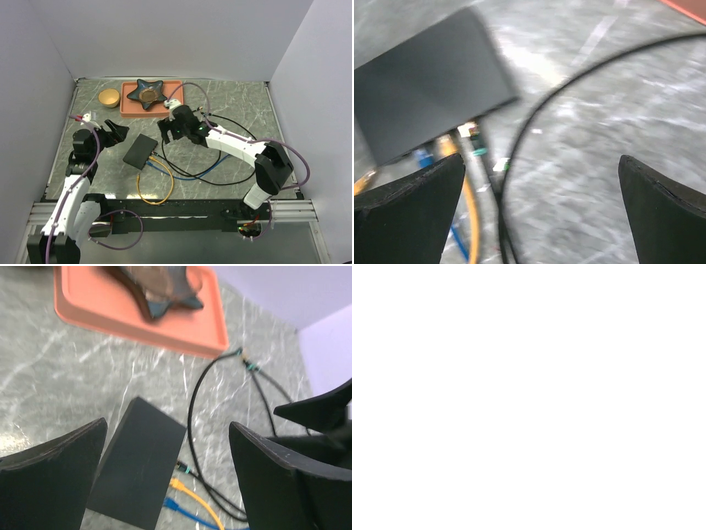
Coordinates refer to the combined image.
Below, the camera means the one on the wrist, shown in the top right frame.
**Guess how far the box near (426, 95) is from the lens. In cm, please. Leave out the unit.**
27.2

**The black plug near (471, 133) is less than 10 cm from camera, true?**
no

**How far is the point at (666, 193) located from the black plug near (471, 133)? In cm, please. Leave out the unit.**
21.6

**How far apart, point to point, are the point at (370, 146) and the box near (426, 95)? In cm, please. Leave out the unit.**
7.9

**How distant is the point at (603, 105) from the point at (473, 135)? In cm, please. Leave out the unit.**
13.3

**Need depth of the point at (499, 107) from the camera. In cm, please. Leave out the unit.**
28.6

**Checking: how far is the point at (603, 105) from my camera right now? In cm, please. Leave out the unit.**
26.8

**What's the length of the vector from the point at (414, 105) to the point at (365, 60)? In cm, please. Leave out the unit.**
9.3

